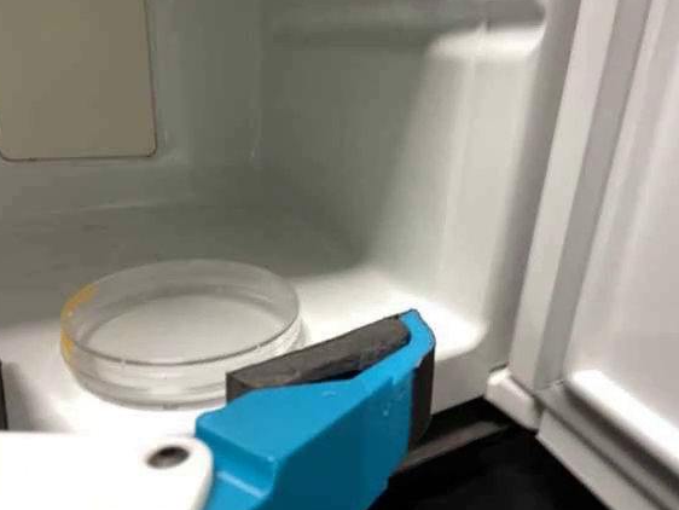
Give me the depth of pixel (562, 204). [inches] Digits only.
8.3

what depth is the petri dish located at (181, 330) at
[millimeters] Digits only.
245

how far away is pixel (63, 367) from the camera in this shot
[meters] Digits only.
0.225

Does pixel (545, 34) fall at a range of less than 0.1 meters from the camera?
No

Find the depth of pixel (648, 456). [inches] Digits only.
7.3

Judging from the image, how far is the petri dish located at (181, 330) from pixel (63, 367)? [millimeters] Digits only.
48

